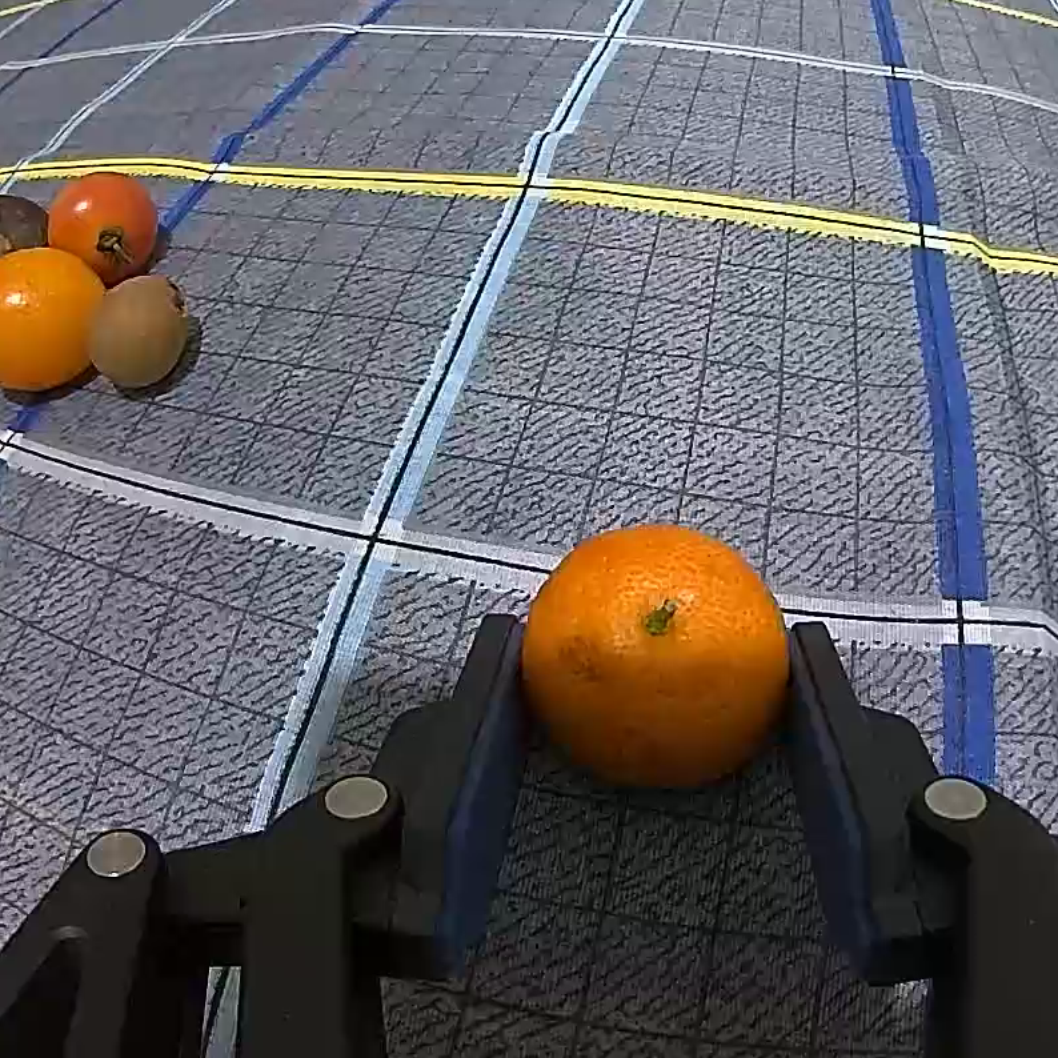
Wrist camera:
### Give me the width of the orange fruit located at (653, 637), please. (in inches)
1.4

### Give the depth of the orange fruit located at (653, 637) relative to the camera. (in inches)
4.0

